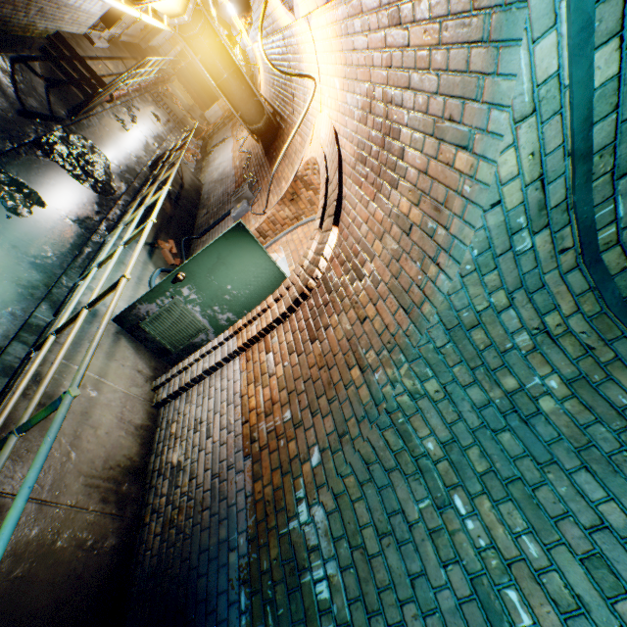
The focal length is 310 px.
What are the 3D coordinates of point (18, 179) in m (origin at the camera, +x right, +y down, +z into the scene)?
(-4.82, -2.18, 5.12)

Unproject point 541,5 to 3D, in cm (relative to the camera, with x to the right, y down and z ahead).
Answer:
(70, -94, 96)

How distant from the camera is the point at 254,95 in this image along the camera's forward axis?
550 centimetres

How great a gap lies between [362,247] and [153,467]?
3044 mm

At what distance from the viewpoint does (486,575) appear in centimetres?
146

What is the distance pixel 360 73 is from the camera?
2377 mm

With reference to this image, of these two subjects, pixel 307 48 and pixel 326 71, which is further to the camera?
pixel 307 48

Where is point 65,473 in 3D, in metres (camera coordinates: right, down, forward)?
(-2.09, 1.35, 2.63)

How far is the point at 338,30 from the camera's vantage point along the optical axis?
98.9 inches

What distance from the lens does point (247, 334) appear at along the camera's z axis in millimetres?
3496

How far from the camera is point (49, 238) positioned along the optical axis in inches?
202

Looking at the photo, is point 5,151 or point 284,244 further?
point 5,151

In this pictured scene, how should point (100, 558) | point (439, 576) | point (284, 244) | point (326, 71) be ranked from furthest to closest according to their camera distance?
point (284, 244)
point (326, 71)
point (100, 558)
point (439, 576)

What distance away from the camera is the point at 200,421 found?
128 inches

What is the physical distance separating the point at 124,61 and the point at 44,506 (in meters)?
14.0

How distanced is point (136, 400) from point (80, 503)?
1.18m

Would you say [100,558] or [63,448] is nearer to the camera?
[100,558]

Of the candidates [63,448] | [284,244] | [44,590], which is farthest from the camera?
[284,244]

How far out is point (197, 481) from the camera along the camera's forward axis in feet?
9.14

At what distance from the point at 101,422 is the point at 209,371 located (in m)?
1.12

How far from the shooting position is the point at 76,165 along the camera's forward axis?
674 cm

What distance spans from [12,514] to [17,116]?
7.75 meters

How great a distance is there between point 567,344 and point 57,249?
6.68 metres
